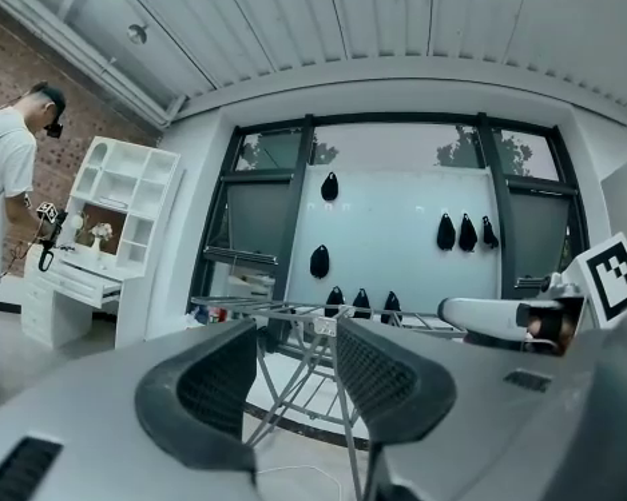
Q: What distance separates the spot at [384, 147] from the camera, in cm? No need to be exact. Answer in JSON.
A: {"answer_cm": 161}
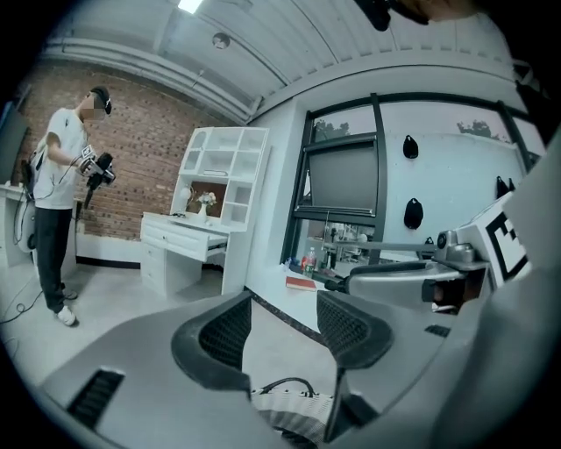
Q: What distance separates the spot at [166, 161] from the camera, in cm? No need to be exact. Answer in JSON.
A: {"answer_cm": 132}
